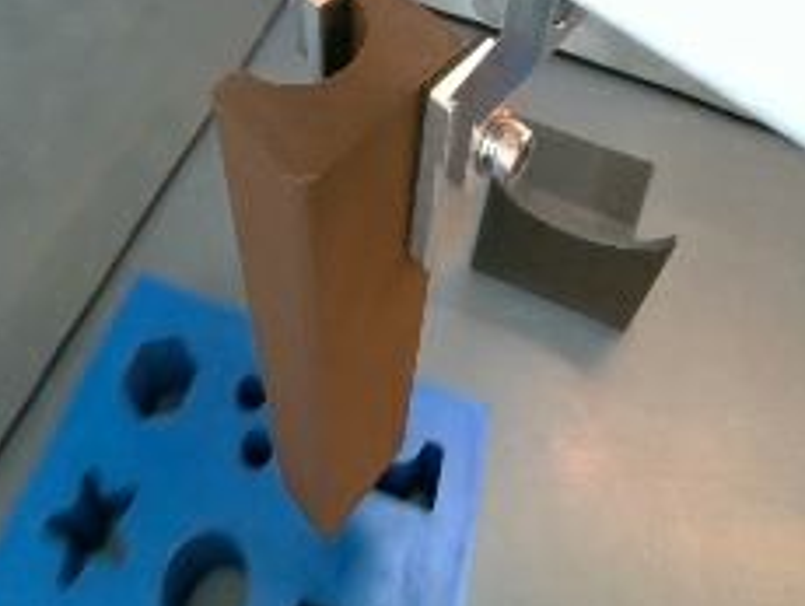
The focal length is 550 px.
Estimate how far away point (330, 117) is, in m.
0.116
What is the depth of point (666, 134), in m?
0.499
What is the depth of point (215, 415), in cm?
30.7
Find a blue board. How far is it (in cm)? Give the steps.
Location: (159, 481)
Edge pixels: (19, 506), (466, 570)
Apparent size = √((466 − 19)² + (570 − 506)²) = 452 px
Physical size ≈ 22.9 cm
Depth = focal length × physical size / apparent size = 550 × 22.9 / 452 = 27.9 cm
